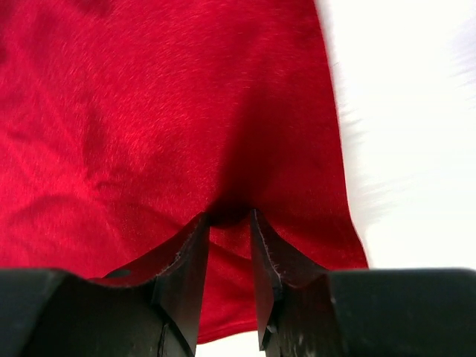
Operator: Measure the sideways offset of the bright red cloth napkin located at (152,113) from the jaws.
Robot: 3.5 cm left
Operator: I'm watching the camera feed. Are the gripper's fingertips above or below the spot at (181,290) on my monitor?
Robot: above
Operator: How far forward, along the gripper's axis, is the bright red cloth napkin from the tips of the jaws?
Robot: approximately 3.0 cm
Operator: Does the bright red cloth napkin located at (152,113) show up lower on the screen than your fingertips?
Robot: no
